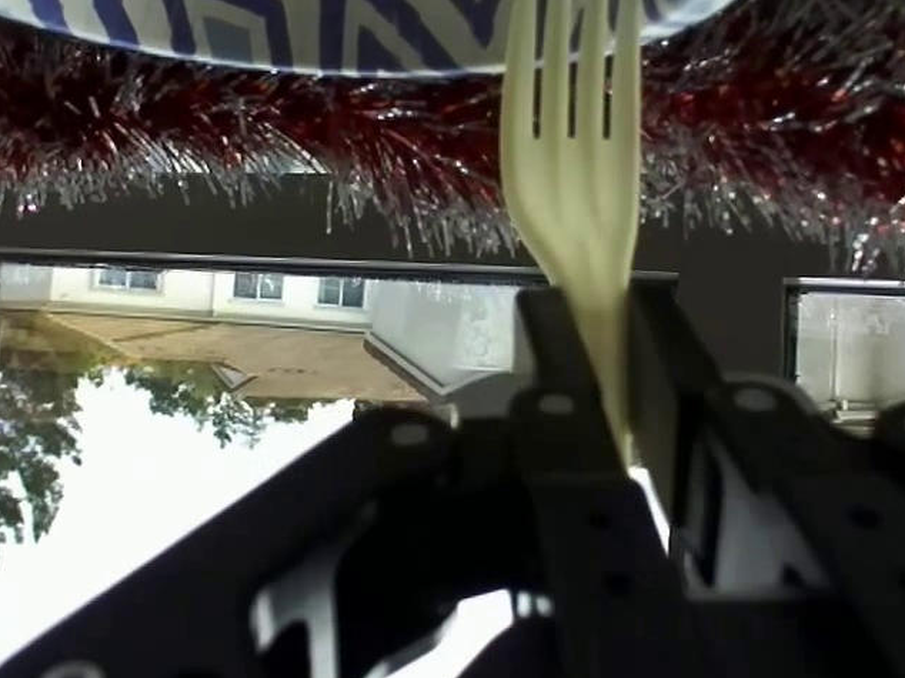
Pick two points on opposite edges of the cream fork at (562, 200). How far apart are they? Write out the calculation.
Actual span ~ 2.2 cm
Endpoints: (504, 200), (639, 201)
Span in pixels = sqrt((639 - 504)**2 + (201 - 200)**2) = 135 px
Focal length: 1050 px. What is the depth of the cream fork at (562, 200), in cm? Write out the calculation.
Depth = focal length * actual span / span in pixels = 1050 * 2.2 / 135 = 17.1 cm
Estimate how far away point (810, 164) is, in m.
0.256
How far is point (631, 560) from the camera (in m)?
0.091
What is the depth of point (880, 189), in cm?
24.4
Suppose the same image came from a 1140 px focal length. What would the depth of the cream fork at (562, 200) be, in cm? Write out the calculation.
Depth = focal length * actual span / span in pixels = 1140 * 2.2 / 135 = 18.6 cm
